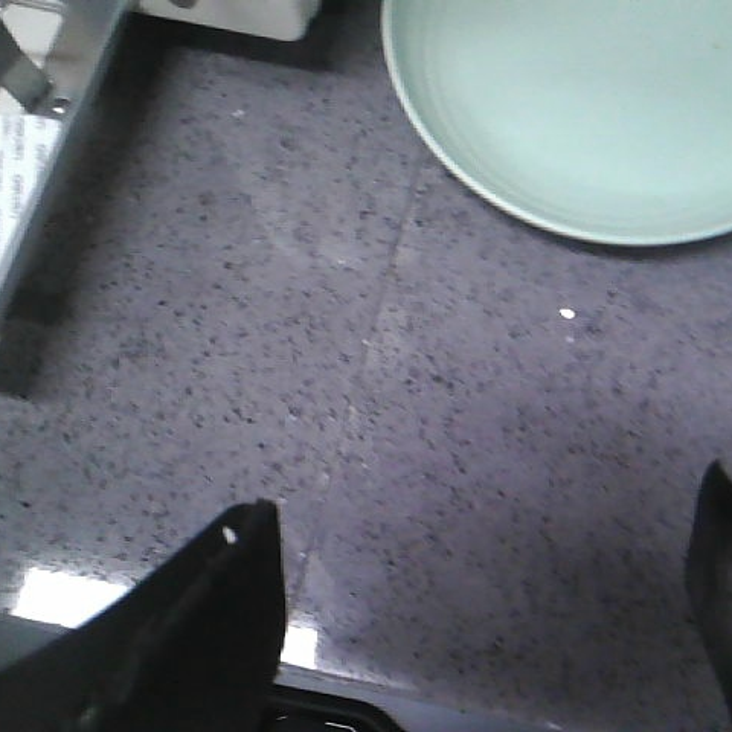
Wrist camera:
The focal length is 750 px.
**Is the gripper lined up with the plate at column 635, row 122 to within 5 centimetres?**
No.

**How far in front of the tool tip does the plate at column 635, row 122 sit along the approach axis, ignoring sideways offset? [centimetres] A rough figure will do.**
23

